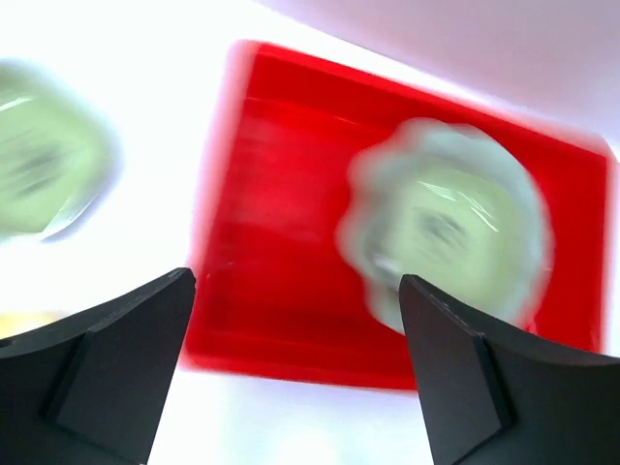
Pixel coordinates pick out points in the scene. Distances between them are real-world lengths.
Query: Next, the distance between the spot at <356, 295> and the spot at <334, 35>. A rough figure will do.
Result: 29 cm
Query: Guess how far the spot at <48, 93> is from the lens. A rough figure will do.
Result: 34 cm
Query: i need the depth for the spot at <334, 35>
A rough figure will do.
Result: 43 cm
Query: Depth reading at the spot at <231, 209>? A rough figure will do.
Result: 39 cm
Query: Which is further off, the spot at <550, 265> or the spot at <273, 399>?
Result: the spot at <550, 265>
Query: Next, the distance between the spot at <48, 93> and the spot at <124, 241>. A rough figure will do.
Result: 15 cm
Query: What is the distance between the camera and the spot at <124, 241>? A rough figure will do.
Result: 37 cm
